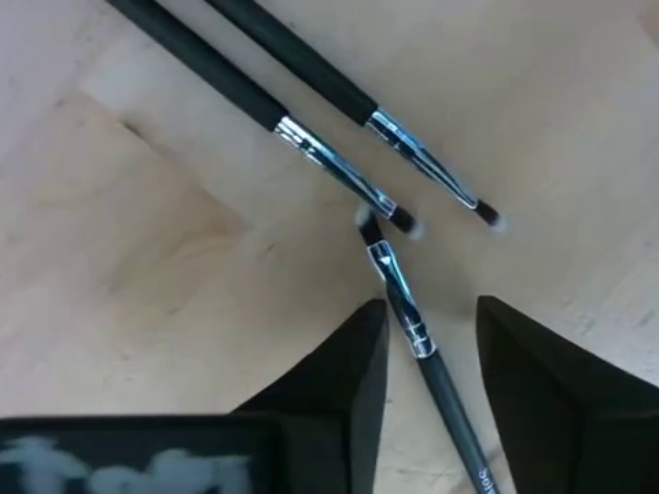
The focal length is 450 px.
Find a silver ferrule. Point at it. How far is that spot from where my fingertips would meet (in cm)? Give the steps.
Where the fingertips would meet: pixel (439, 318), depth ≈ 10.9 cm
Silver ferrule: pixel (291, 129), depth ≈ 8.7 cm
Ahead = object depth - fingertip depth = 8.7 - 10.9 = -2.2 cm
Right of the fingertips ≈ -3.1 cm
Down from the fingertips ≈ -4.1 cm
Straight-line distance = sqrt(ahead^2 + right^2 + down^2) = sqrt((-2.2)^2 + (-3.1)^2 + (-4.1)^2) = 5.6 cm
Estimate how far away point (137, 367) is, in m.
0.10
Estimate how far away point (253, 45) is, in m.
0.08
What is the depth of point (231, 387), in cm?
9.9
